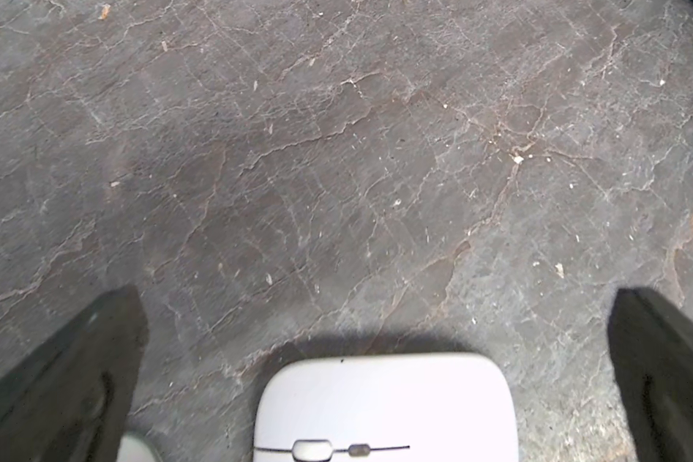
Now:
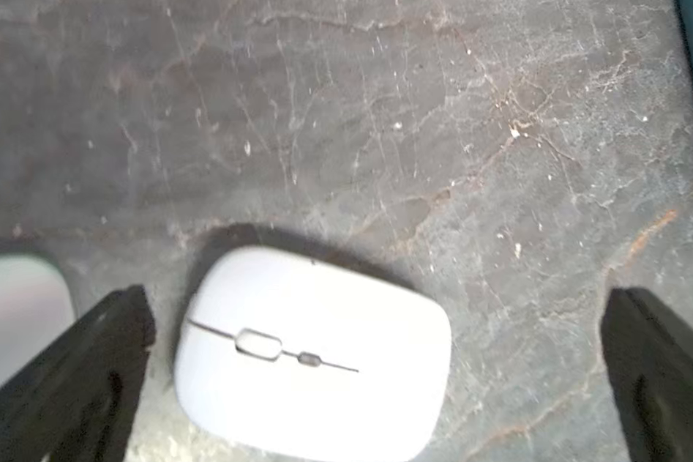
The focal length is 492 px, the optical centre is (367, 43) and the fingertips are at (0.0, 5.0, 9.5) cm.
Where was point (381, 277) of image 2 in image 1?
[416, 350]
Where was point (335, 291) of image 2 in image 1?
[372, 379]
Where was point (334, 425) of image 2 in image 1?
out of view
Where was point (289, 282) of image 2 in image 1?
[327, 385]
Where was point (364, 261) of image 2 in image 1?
[403, 338]
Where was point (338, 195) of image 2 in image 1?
[360, 287]
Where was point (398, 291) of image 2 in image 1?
[435, 359]
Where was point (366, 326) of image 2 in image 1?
[411, 401]
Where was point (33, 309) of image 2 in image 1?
out of view
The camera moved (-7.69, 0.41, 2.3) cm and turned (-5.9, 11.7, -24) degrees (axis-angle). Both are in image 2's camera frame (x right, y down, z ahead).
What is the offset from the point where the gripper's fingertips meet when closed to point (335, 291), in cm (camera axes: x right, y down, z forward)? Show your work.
In image 1: (372, 379)
Lens distortion: small
With the camera's turn undone = (372, 379) rotated by (5.9, -11.7, 24) degrees = (150, 277)
Shift in x = 150 - 335 = -185 px
Pixels from centre = 150 - 367 = -217 px
Depth = (focal length * move right - pixels from centre * move ahead) / shift = (492 * (-7.69) - (-217) * 2.3) / (-185) = (-3783.48 - (-499.1)) / (-185) = -3284.38 / (-185) = 17.8 cm
Right of the camera ≈ -1.2 cm
Down from the camera ≈ 8.4 cm
From the fingertips = (right, down, depth) - fingertips = (-1.2, 8.4, 17.8) - (0.0, 5.0, 9.5) = (-1.2, 3.4, 8.3) cm
Between the fingers? no
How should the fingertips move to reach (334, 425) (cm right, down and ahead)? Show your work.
In image 1: out of view, so can't triangulate
Estimated depth ≈ 17.1 cm
Right of the camera ≈ -1.2 cm
Down from the camera ≈ 12.5 cm
From the fingertips = (right, down, depth) - fingertips = (-1.2, 12.5, 17.1) - (0.0, 5.0, 9.5) = (-1.2, 7.5, 7.6) cm
Between the fingers? no
